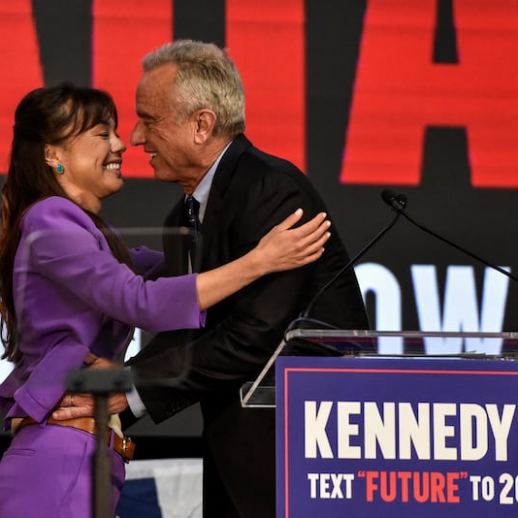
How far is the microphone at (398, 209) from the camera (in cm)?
739.4
